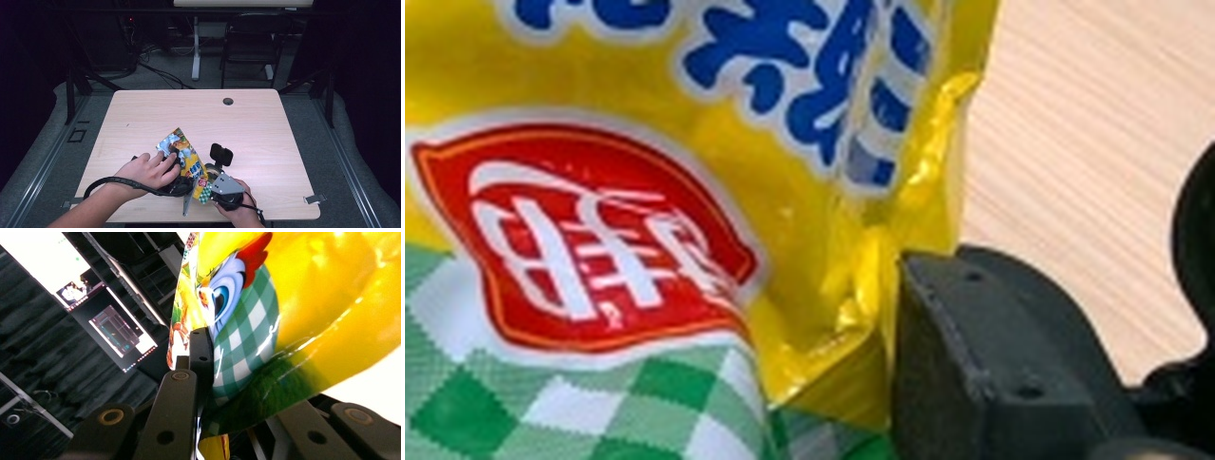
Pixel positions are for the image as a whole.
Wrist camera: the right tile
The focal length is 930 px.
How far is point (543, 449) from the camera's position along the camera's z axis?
65 millimetres

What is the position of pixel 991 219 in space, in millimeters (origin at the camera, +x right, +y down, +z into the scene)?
(55, -3, 291)

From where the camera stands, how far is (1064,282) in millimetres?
281

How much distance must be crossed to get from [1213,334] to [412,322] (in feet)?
0.356

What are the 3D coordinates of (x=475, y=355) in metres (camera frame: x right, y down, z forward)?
(-0.025, 0.009, 0.067)

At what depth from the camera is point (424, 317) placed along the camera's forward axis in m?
0.065

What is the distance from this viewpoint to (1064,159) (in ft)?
1.074

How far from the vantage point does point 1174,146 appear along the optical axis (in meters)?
0.355

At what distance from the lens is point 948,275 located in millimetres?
97

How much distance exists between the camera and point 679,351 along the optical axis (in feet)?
0.247

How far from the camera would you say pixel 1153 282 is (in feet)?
0.966

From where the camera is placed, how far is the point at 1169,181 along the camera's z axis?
33.7 centimetres

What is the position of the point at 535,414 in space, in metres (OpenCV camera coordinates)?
(-0.020, 0.014, 0.067)
